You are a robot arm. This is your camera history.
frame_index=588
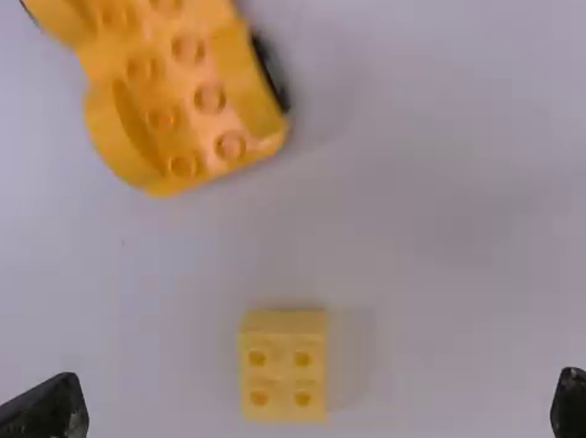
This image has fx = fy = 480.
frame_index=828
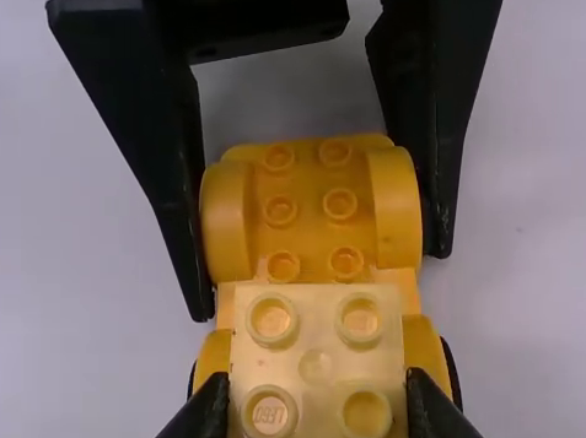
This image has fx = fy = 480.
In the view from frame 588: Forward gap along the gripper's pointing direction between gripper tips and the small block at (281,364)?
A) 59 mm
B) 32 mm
A) 59 mm
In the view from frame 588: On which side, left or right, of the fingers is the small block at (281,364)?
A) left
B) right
A) left
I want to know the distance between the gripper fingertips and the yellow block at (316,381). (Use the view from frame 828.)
10 mm
